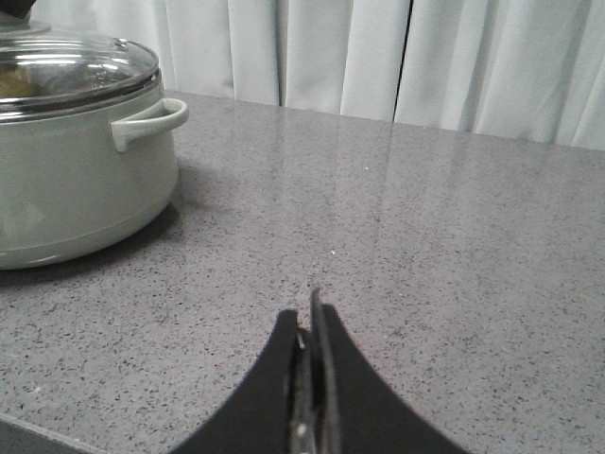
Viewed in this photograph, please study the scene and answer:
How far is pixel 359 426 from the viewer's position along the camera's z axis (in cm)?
6.7

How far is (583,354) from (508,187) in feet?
0.913

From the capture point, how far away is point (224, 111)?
78.0cm

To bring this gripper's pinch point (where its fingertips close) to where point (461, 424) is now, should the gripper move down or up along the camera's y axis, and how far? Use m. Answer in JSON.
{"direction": "down", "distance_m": 0.093}

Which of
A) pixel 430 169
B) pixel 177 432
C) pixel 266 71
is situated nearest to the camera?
pixel 177 432

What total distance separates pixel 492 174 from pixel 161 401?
1.616ft

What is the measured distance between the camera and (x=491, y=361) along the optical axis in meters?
0.326

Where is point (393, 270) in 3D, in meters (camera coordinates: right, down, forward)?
(0.084, 0.048, 0.415)

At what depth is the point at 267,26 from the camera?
76.9cm

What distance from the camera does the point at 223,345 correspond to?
328 mm

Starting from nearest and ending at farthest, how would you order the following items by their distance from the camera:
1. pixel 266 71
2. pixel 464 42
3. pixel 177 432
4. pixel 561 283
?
pixel 177 432, pixel 561 283, pixel 464 42, pixel 266 71

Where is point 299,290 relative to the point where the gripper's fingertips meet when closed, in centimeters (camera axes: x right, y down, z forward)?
(-0.3, 3.0, 26.7)

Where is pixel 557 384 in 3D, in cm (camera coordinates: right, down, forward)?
(17.1, 11.1, 31.1)

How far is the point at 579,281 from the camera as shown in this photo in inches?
16.23

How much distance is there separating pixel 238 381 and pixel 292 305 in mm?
81

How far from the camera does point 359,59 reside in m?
0.750

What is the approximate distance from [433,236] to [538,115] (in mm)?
369

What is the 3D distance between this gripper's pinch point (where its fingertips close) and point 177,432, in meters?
0.193

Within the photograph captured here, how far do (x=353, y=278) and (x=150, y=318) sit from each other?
0.167 m

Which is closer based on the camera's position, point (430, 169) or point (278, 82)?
point (430, 169)

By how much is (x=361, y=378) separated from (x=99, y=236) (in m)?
0.354

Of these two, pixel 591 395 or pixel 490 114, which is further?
pixel 490 114

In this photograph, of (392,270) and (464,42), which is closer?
(392,270)

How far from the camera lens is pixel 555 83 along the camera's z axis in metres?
0.678

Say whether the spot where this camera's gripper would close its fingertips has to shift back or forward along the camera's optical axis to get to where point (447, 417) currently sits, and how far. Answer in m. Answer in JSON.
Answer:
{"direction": "forward", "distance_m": 0.169}

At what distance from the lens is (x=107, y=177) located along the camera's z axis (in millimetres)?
371

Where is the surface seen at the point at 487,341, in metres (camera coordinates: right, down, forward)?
(0.137, 0.092, 0.342)
